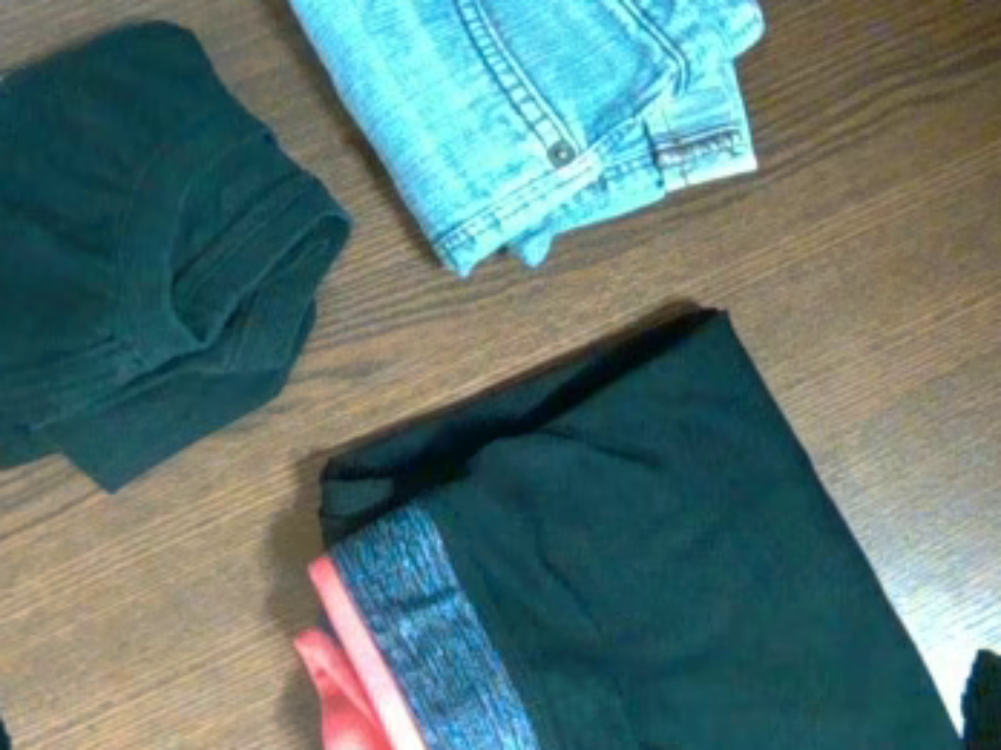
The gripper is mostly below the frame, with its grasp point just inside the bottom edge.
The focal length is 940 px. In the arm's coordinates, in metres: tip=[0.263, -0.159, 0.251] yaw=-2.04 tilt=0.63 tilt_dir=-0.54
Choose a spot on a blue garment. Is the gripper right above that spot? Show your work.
Blue garment: at (527, 10)
Going straight down, the gripper lands at: (413, 615)
Offset right in the picture ≈ 0.040 m
Offset up in the picture ≈ 0.222 m
Picture right, in the arm's axes = (cos(yaw), sin(yaw)) = (cos(-2.04), sin(-2.04)) = (-0.452, -0.892)
Picture up, in the arm's axes = (-sin(yaw), cos(yaw)) = (0.892, -0.452)
Move = offset right × picture right + offset up × picture up = 0.040 × (-0.452, -0.892) + 0.222 × (0.892, -0.452) = (0.180, -0.136) m
New position = tip + move = (0.263, -0.159) + (0.180, -0.136) = (0.443, -0.295) m
Length of the move = √(0.180² + (-0.136)²) = 0.226 m
Lined up (within 0.02 m)? 0.226 ≥ 0.02, so no
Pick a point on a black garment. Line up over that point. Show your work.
Black garment: at (93, 231)
Going straight down, the gripper lands at: (413, 615)
Offset right in the picture ≈ -0.117 m
Offset up in the picture ≈ 0.134 m
Picture right, in the arm's axes = (cos(yaw), sin(yaw)) = (cos(-2.04), sin(-2.04)) = (-0.452, -0.892)
Picture up, in the arm's axes = (-sin(yaw), cos(yaw)) = (0.892, -0.452)
Move = offset right × picture right + offset up × picture up = -0.117 × (-0.452, -0.892) + 0.134 × (0.892, -0.452) = (0.172, 0.044) m
New position = tip + move = (0.263, -0.159) + (0.172, 0.044) = (0.435, -0.115) m
Length of the move = √(0.172² + 0.044²) = 0.178 m
Already lined up (within 0.02 m)? 0.178 ≥ 0.02, so no
